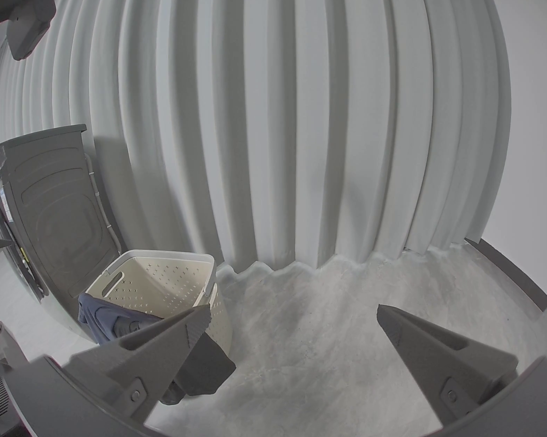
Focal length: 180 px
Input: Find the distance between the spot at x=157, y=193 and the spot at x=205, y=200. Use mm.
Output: 244 mm.
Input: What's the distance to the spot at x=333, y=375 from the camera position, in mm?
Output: 453 mm.
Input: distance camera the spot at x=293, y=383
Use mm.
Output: 449 mm.
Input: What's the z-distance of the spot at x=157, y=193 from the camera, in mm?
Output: 780 mm.
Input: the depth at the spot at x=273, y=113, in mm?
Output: 603 mm.
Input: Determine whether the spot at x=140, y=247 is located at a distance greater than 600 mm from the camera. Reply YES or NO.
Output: YES.
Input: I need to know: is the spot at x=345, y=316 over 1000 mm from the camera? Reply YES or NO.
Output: NO.
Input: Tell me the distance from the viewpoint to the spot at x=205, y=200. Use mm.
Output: 807 mm.
